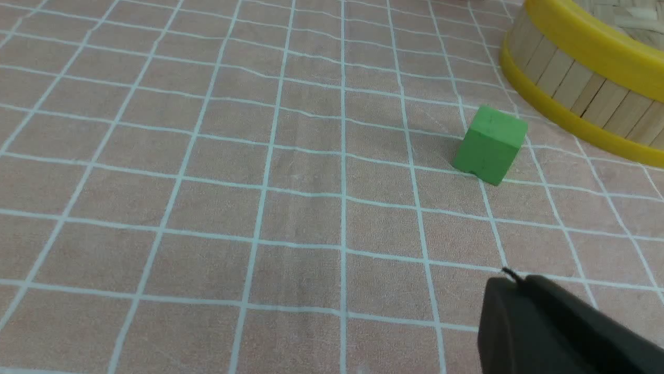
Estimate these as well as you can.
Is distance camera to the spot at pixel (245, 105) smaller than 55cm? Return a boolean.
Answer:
true
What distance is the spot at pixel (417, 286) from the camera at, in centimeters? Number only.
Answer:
25.5
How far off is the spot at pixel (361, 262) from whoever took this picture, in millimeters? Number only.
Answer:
259
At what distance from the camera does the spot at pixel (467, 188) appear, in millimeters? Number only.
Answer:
320
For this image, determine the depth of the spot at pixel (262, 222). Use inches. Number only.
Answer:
10.4
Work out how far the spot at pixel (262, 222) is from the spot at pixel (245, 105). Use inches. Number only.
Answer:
4.2
